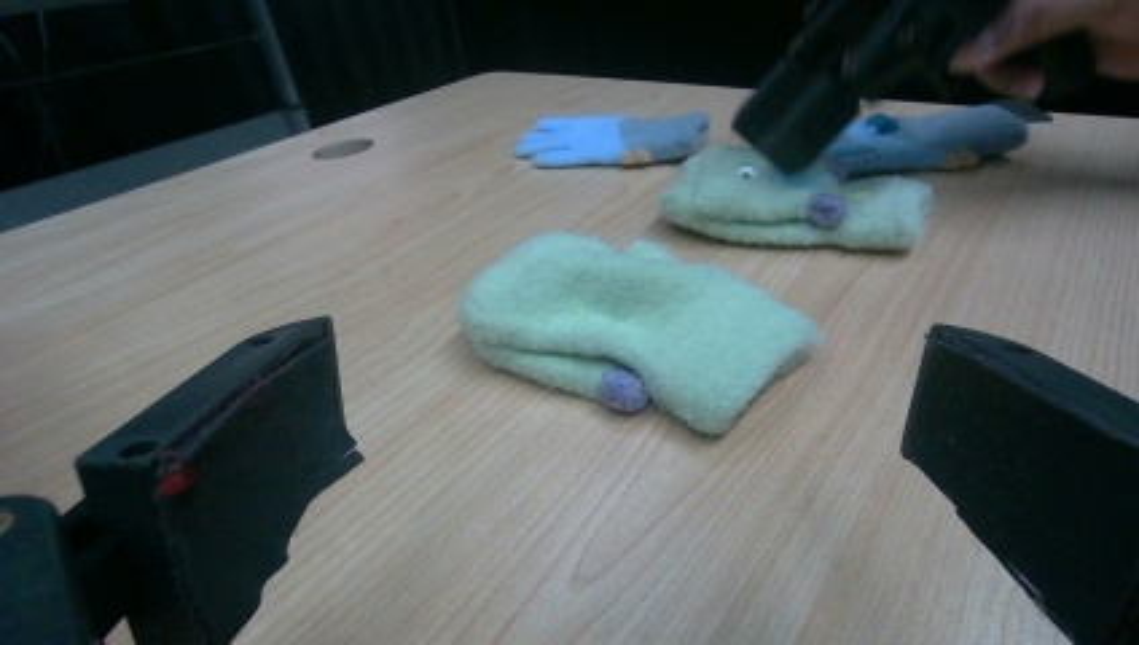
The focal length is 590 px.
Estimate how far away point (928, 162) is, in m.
0.311
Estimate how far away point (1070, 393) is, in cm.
6.7
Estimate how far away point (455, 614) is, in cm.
13.8
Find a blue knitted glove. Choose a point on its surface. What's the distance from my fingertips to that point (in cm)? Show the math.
Where the fingertips would meet: pixel (619, 361), depth ~ 11.4 cm
Blue knitted glove: pixel (603, 141), depth ~ 38.6 cm
Ahead = object depth - fingertip depth = 38.6 - 11.4 = 27.2 cm
Right of the fingertips ~ 1.3 cm
Down from the fingertips ~ -12.8 cm
Straight-line distance = sqrt(ahead**2 + right**2 + down**2) = sqrt(27.2**2 + 1.3**2 + (-12.8)**2) = 30.1 cm
